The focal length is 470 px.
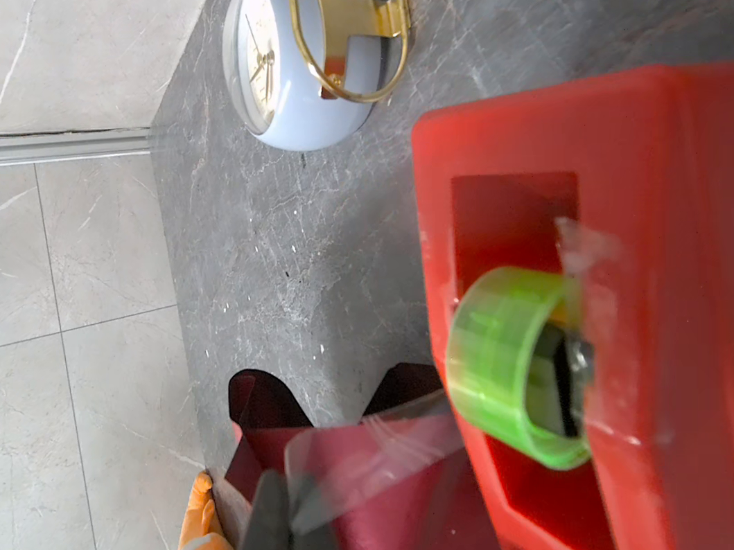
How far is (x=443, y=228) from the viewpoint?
0.387 ft

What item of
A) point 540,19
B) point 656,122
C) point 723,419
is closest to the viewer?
point 656,122

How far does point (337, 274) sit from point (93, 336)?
61.9cm

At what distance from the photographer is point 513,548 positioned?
0.488ft

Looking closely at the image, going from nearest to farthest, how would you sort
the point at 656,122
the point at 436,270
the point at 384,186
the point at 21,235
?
the point at 656,122 < the point at 436,270 < the point at 384,186 < the point at 21,235

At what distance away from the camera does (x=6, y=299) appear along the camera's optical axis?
65.4 cm

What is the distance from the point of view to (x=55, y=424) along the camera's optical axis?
69.0 centimetres

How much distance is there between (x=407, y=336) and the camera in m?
0.250

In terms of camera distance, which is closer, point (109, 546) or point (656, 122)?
point (656, 122)

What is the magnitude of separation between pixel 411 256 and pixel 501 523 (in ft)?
0.381

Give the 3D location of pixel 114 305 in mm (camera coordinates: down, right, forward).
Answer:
(49, -431, 744)

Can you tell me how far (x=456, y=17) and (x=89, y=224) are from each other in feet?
2.429

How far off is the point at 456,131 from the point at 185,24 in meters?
0.487

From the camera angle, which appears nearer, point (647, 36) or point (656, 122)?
point (656, 122)

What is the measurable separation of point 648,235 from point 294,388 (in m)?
0.333

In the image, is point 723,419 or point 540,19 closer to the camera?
point 723,419

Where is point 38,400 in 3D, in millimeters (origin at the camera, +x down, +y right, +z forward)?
(185, -516, 678)

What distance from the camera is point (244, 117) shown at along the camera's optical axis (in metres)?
0.238

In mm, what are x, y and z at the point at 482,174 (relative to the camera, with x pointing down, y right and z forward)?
(-23, 26, 114)

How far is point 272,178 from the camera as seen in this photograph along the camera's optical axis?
347mm

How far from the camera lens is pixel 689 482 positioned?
0.326ft

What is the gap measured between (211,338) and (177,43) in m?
0.344

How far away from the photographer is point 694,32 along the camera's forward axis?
5.09 inches
